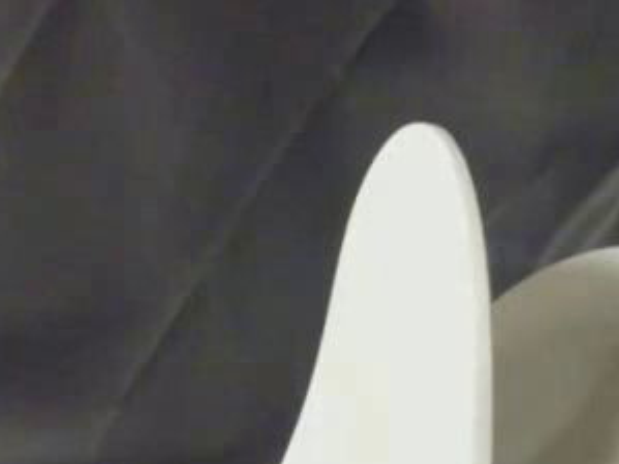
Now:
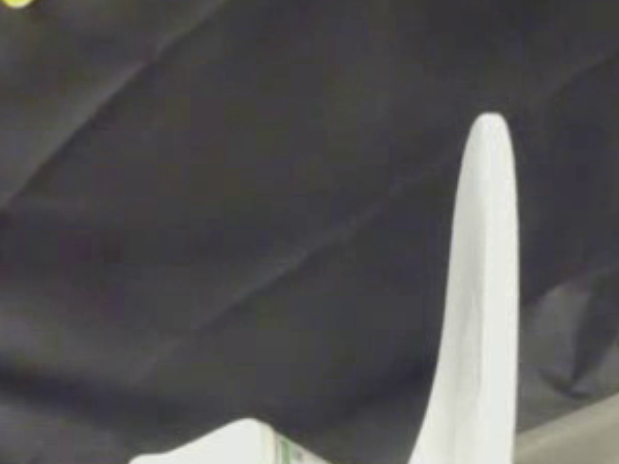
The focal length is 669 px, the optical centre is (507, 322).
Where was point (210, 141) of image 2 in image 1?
[49, 222]
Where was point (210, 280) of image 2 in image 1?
[113, 344]
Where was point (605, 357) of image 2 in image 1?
hidden
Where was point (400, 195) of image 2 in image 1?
[241, 211]
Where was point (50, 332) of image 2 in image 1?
[7, 433]
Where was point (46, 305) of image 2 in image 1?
out of view
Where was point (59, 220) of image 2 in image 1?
out of view
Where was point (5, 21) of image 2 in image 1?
out of view
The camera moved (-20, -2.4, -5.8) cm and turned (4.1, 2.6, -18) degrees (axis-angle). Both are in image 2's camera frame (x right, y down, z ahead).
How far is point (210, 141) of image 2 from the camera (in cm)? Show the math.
Same point in image 1: (49, 222)
Lens distortion: too large to triangulate
Estimated depth ≈ 81.1 cm
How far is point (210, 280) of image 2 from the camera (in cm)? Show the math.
Same point in image 1: (113, 344)
Lens distortion: too large to triangulate
Estimated depth ≈ 96.2 cm
